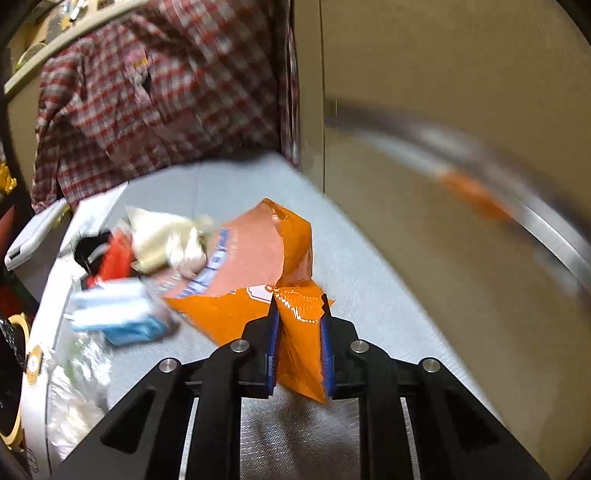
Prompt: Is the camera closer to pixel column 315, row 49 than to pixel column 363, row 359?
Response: No.

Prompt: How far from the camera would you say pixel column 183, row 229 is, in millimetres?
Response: 219 mm.

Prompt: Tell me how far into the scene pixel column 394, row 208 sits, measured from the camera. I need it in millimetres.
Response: 193 mm.

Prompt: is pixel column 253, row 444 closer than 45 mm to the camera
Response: No.

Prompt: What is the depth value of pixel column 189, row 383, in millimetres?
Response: 62 mm.

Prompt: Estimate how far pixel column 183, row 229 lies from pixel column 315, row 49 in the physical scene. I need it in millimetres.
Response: 258 mm.

